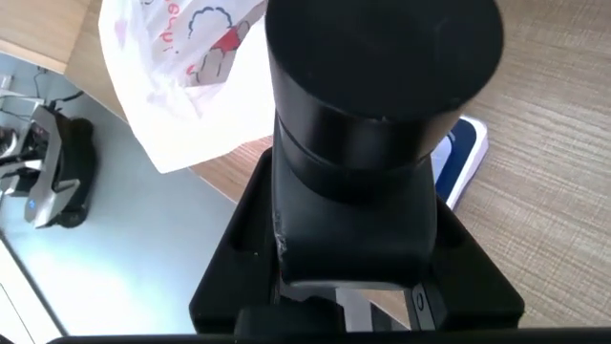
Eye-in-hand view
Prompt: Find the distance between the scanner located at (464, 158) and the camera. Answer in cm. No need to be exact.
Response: 22

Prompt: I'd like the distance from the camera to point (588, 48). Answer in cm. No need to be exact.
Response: 23

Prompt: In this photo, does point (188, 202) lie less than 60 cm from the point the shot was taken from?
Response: No.

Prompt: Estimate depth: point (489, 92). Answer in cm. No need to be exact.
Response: 25

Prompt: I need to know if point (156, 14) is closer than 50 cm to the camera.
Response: Yes.

